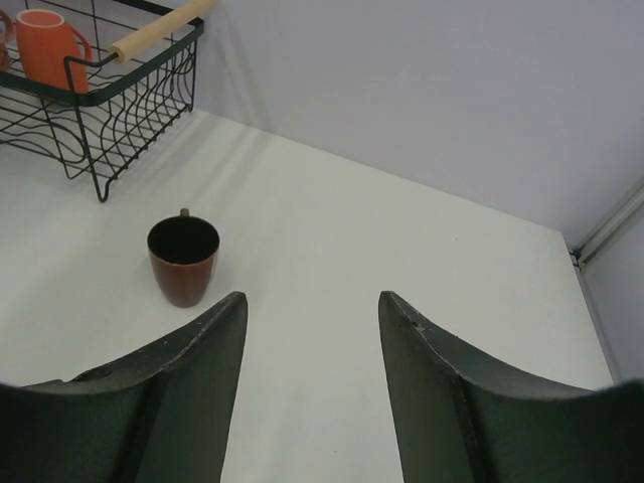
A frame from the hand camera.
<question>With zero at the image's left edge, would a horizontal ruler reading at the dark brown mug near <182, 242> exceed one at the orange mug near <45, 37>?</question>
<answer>yes</answer>
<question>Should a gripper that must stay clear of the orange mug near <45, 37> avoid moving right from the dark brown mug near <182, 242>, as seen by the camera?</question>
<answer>no</answer>
